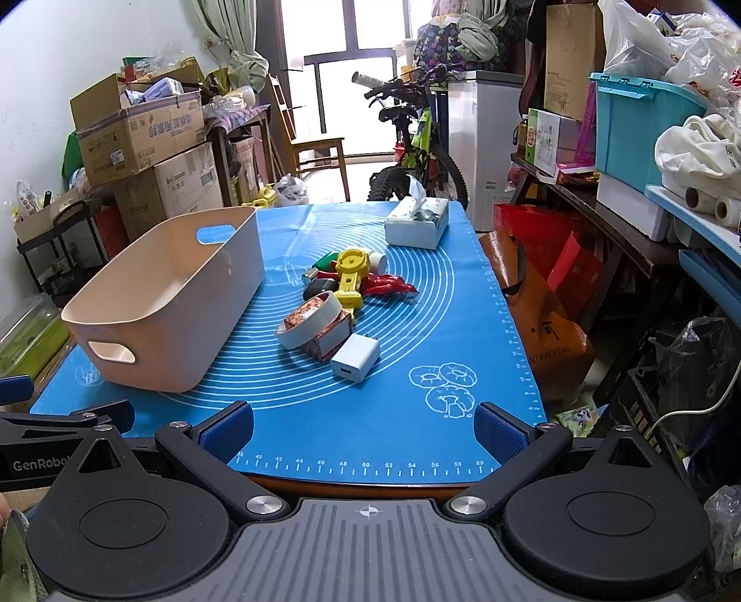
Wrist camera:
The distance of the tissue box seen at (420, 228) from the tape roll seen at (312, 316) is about 29.4 cm.
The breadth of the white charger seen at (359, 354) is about 3.9 cm.
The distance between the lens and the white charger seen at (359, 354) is 35.9 cm.
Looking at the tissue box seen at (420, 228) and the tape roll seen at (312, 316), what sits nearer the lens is the tape roll.
